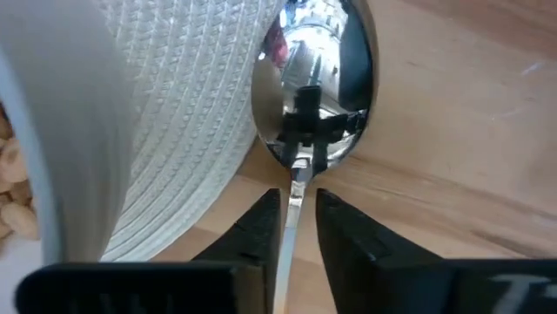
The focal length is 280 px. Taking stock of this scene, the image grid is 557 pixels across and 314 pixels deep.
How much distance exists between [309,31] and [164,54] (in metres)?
0.051

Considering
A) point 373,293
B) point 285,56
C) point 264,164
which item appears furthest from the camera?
point 264,164

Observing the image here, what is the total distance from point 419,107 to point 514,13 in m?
0.040

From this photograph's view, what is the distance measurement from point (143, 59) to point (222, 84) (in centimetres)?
2.8

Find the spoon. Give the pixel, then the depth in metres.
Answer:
(314, 96), 0.089 metres

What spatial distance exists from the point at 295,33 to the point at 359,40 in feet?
0.065

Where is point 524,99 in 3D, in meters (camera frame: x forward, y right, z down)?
(0.099, 0.086, -0.021)

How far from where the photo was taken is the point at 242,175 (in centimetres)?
11.3

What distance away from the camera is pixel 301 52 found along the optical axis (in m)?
0.086

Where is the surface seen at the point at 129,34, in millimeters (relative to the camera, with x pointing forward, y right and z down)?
(93, -52, -42)

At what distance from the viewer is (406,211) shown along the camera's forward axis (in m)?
0.117

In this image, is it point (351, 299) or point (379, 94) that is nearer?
point (351, 299)

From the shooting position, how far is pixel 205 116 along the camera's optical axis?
0.337ft

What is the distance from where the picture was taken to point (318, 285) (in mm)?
132

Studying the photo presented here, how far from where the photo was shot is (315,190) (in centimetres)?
11.4

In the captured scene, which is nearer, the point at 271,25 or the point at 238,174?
the point at 271,25

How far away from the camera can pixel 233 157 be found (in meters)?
0.109

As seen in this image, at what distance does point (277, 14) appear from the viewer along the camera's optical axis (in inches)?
3.54
